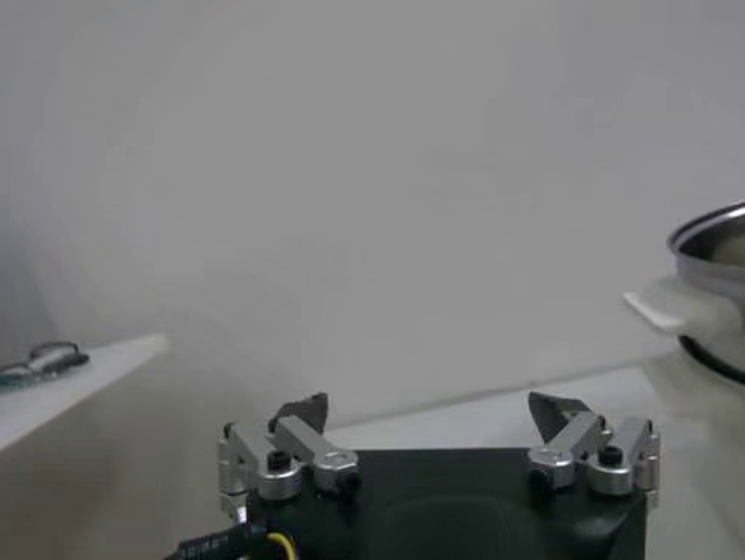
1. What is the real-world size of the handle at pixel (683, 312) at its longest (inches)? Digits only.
2.7
